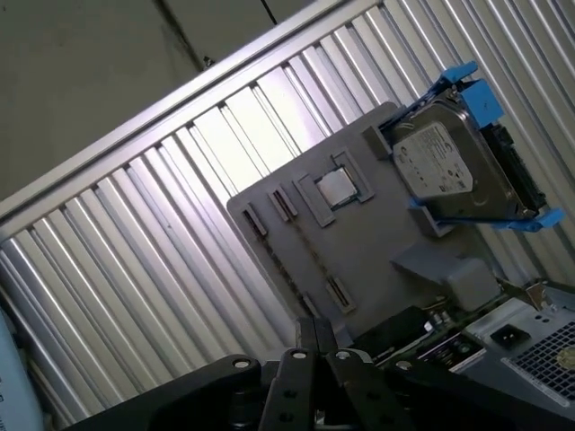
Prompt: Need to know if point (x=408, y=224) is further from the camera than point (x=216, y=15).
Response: no

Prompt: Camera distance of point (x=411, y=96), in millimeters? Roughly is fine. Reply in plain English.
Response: The estimated depth of point (x=411, y=96) from the camera is 375 millimeters.

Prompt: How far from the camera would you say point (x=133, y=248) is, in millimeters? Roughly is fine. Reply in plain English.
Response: Measured from the camera, point (x=133, y=248) is 373 millimeters away.

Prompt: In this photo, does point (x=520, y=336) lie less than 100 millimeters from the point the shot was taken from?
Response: no

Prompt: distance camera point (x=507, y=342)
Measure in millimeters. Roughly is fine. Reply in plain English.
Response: The camera sees point (x=507, y=342) at a depth of 342 millimeters.

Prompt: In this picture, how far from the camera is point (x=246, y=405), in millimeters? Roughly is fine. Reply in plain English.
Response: The range from the camera to point (x=246, y=405) is 103 millimeters.

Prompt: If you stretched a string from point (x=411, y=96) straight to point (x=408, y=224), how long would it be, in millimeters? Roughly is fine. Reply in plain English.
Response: Measured point to point, point (x=411, y=96) and point (x=408, y=224) are 137 millimeters apart.

